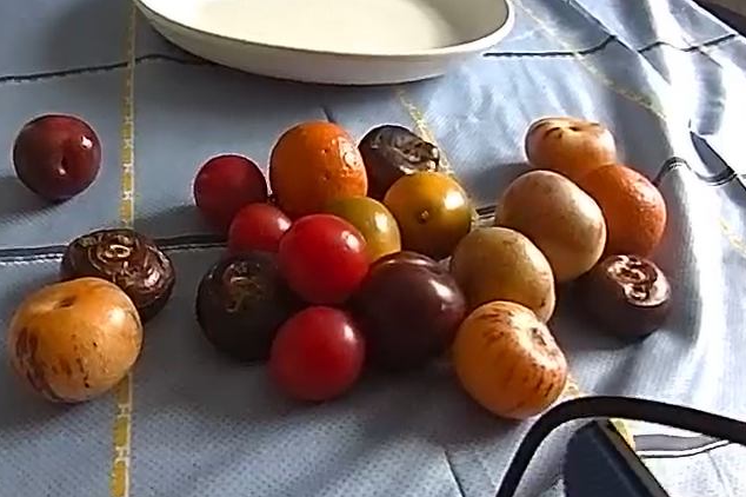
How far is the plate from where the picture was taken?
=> 50.8cm
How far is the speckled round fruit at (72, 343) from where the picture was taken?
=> 21.5cm
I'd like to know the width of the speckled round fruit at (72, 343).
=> 4.4cm
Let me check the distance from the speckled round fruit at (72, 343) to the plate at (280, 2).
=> 36.0cm
